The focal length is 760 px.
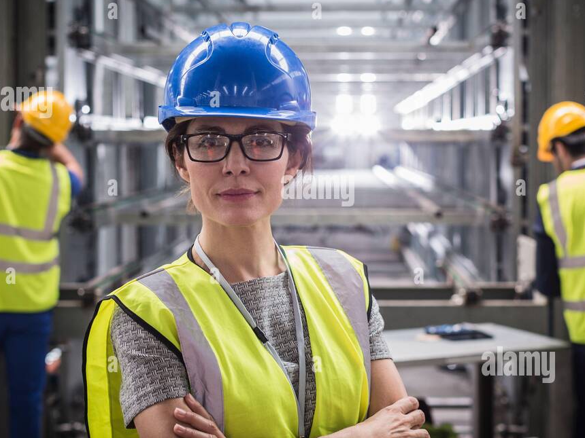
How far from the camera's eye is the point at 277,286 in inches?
47.8

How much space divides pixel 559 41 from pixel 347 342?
3.00 metres

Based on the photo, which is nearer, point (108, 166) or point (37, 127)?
point (37, 127)

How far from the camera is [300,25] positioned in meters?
8.65

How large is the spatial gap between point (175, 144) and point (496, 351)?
2.47m

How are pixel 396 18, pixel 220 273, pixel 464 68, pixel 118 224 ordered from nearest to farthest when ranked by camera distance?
1. pixel 220 273
2. pixel 118 224
3. pixel 464 68
4. pixel 396 18

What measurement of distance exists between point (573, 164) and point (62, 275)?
274 cm

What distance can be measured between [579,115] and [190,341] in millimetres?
2804

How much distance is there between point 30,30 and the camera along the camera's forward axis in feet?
12.9

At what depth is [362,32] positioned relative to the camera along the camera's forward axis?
888cm

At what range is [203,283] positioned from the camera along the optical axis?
3.82 feet

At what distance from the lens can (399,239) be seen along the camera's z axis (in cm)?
1120

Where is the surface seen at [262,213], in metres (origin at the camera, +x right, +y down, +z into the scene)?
(-0.04, -0.01, 1.12)

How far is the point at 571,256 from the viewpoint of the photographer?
340 cm

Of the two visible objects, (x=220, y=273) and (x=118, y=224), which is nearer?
(x=220, y=273)

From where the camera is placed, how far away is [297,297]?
1212 millimetres

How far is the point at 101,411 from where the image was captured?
1186mm

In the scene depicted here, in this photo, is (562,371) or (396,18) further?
(396,18)

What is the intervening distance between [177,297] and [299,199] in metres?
4.68

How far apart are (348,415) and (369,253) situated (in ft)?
33.5

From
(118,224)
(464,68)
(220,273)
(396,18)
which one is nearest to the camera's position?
(220,273)

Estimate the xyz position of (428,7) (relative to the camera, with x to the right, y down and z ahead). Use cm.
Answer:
(128, -200, 717)

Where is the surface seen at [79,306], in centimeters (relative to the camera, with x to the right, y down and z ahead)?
(-108, 45, 393)
